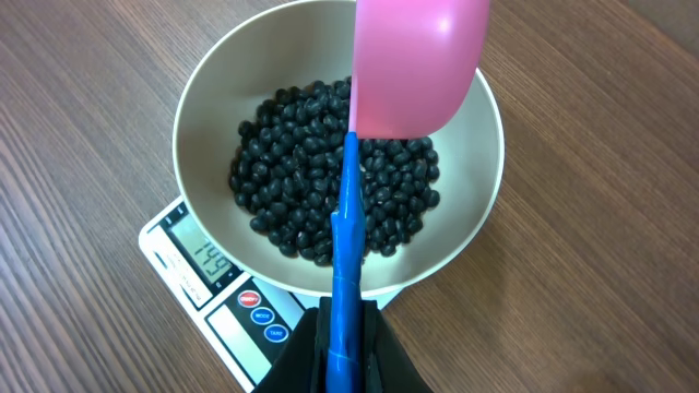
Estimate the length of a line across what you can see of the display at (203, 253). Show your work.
True span ≈ 4.9 cm
Edge pixels: (178, 223), (221, 275)
Span in pixels = √((221 - 178)² + (275 - 223)²) = 67 px
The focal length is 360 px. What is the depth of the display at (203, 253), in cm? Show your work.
Depth = focal length · true span / span in pixels = 360 · 4.9 / 67 = 26.3 cm
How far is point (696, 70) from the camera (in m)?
0.321
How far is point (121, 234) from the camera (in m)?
0.263
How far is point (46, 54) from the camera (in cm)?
30.6
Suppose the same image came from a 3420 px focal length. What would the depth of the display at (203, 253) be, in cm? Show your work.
Depth = focal length · true span / span in pixels = 3420 · 4.9 / 67 = 250.1 cm
